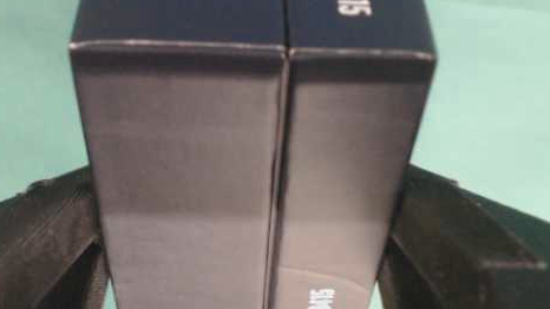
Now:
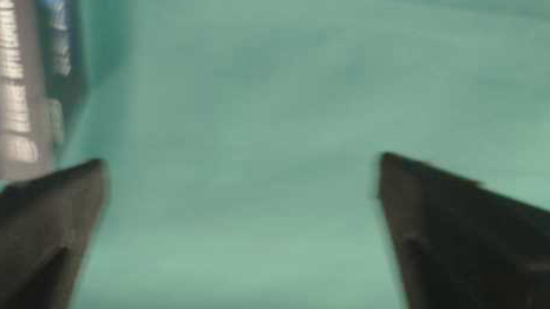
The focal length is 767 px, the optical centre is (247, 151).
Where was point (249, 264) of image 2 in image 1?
out of view
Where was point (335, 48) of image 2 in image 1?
out of view
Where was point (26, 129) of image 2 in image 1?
hidden
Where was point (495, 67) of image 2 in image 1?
out of view
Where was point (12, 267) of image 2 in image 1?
on the gripper
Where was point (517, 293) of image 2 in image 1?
on the gripper
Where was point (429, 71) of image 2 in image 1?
out of view
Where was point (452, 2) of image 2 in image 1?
out of view
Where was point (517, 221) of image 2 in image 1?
on the gripper
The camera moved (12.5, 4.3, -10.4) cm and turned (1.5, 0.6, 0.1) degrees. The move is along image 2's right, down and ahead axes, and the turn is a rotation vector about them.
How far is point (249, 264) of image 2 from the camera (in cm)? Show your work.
Same point in image 1: out of view, so can't triangulate
Depth ≈ 44.0 cm
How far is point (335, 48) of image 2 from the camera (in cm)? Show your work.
Same point in image 1: out of view, so can't triangulate
Depth ≈ 38.2 cm
